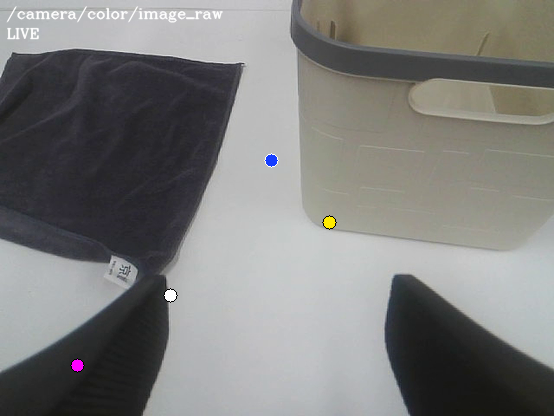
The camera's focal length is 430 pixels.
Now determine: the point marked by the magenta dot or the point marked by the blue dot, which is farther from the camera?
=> point marked by the blue dot
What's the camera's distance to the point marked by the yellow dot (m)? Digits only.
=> 0.398
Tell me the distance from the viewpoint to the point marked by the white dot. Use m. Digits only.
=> 0.367
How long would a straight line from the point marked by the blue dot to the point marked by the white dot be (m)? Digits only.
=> 0.177
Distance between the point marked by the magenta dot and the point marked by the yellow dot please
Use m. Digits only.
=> 0.334
